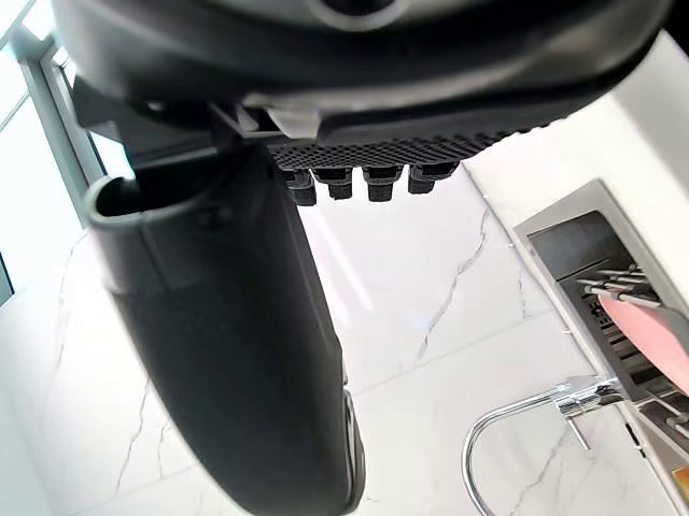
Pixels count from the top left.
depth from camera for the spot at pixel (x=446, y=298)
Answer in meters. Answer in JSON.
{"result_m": 0.658}
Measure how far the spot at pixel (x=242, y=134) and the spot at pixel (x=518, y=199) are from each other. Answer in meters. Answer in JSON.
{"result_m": 0.457}
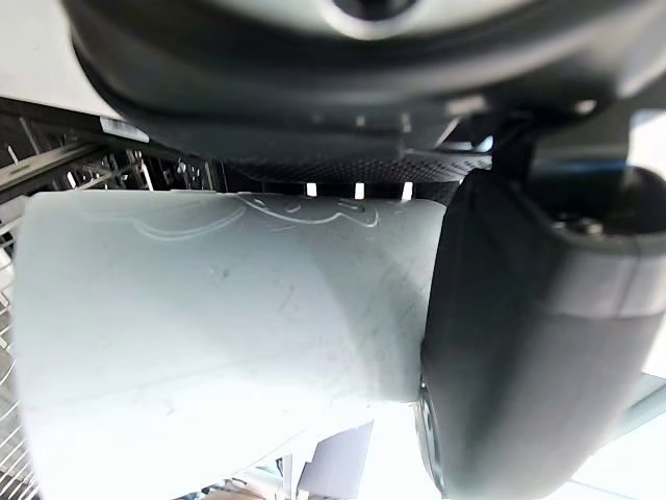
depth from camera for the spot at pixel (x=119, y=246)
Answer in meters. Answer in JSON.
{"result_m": 0.071}
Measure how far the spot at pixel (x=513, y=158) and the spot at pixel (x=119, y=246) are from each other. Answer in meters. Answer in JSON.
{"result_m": 0.083}
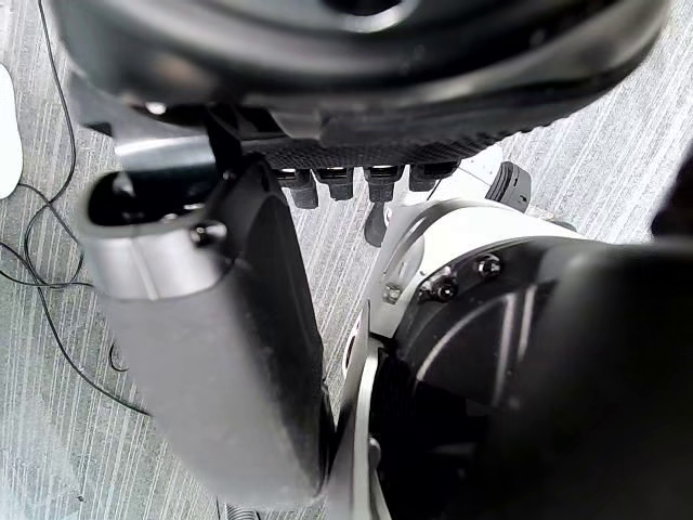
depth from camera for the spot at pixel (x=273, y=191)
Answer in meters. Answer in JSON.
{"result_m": 0.066}
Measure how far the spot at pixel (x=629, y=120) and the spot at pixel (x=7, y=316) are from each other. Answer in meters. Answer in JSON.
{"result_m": 1.471}
